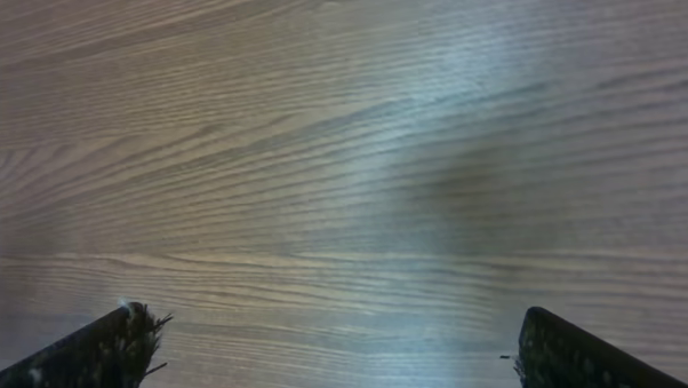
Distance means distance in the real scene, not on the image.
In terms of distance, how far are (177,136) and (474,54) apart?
10.47 inches

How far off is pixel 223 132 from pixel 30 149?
247 millimetres

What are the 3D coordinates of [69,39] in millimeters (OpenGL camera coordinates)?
(-274, 154, -362)

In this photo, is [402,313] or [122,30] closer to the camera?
[402,313]

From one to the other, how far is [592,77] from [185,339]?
0.423 m

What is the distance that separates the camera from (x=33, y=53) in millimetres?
378

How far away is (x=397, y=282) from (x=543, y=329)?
0.224 meters

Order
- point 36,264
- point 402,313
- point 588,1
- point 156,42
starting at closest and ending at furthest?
point 588,1 → point 402,313 → point 156,42 → point 36,264

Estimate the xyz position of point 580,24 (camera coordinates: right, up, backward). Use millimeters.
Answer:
(156, 112, -243)

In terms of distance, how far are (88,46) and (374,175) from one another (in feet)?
1.016

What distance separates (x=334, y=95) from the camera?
297mm

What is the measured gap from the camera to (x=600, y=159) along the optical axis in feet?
0.828

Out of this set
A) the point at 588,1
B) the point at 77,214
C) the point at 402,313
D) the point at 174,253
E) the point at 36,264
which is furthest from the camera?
the point at 36,264

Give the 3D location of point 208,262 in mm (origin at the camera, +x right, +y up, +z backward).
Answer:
(-131, -66, -358)

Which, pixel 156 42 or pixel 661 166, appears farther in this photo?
pixel 156 42

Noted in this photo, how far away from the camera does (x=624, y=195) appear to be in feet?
0.826

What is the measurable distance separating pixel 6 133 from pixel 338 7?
40.0 centimetres

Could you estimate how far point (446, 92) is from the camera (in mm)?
273

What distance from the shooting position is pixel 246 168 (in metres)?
0.329

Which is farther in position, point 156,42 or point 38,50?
point 38,50

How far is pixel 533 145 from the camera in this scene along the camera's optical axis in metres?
0.263

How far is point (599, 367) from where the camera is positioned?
0.227 ft

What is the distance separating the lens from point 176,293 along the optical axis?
37.5cm
